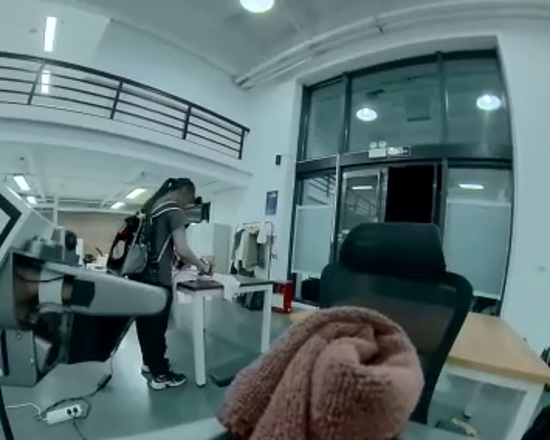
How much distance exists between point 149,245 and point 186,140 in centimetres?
319.7

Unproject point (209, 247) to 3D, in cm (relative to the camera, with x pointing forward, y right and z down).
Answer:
(465.6, -129.4, 50.1)

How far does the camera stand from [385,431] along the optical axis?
5.0 cm

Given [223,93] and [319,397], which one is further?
[223,93]

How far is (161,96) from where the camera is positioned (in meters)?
3.901

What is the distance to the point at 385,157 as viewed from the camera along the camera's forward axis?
3.386 meters

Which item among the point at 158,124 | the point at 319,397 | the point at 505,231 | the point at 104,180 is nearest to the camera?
the point at 319,397

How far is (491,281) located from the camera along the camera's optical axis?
2.154 m

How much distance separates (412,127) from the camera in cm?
324.7

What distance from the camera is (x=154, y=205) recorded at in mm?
1502

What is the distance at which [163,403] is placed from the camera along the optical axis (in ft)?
3.738

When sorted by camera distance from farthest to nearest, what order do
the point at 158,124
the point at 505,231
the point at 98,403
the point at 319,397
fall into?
the point at 158,124 > the point at 505,231 > the point at 98,403 > the point at 319,397

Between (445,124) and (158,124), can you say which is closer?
(445,124)

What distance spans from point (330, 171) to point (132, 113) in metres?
3.307

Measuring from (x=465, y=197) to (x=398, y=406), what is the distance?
3583 millimetres

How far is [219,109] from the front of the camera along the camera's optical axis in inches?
184.56

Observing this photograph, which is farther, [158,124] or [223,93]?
[223,93]

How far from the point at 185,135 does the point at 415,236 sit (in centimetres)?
437.0

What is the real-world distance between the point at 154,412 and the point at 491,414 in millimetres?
2367

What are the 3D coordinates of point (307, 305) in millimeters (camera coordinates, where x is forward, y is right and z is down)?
(3843, 553, 1474)

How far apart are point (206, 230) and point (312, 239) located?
2196mm

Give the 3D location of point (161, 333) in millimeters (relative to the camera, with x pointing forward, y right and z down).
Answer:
(1424, -804, 730)

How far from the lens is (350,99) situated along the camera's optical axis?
405.4cm
